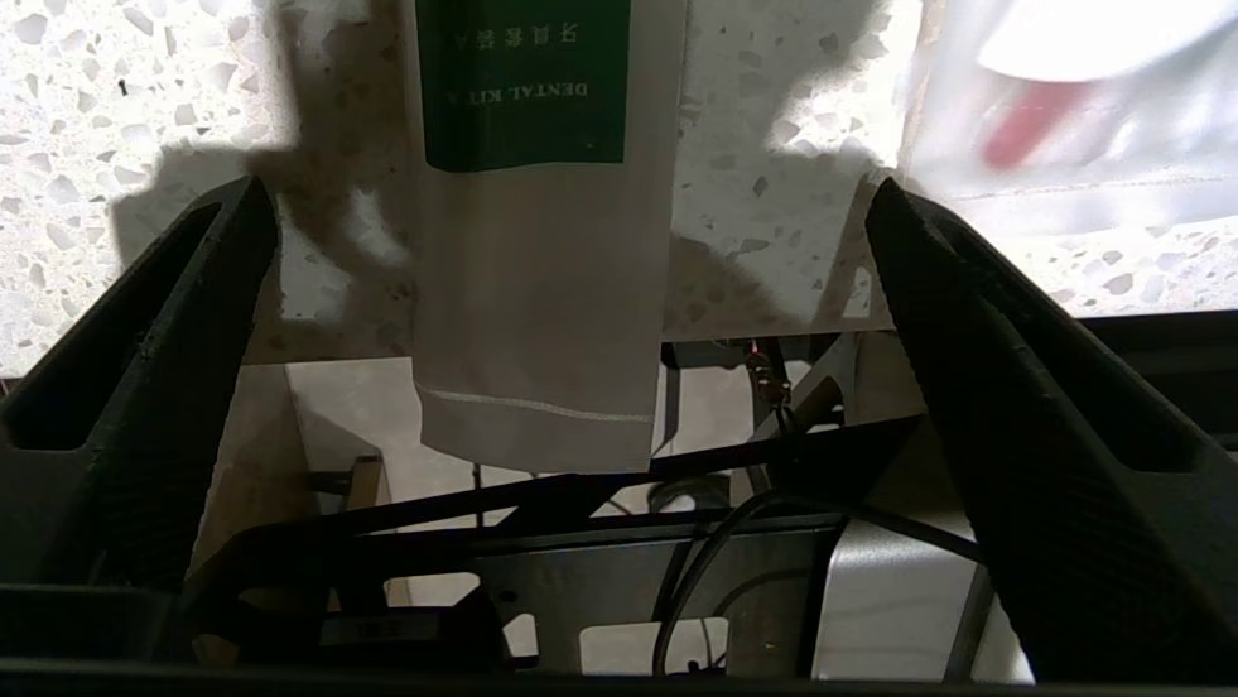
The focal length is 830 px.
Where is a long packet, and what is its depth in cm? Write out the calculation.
Location: (529, 168)
Opposite edges: (406, 130), (677, 130)
Span in the image = 677 - 406 = 271 px
True span ≈ 3.8 cm
Distance = focal length × true span / span in the image = 830 × 3.8 / 271 = 11.6 cm
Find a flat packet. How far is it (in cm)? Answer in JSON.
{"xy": [1125, 3], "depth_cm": 10.9}
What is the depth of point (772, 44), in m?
0.12
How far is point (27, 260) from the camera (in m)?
0.13
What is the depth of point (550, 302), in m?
0.13
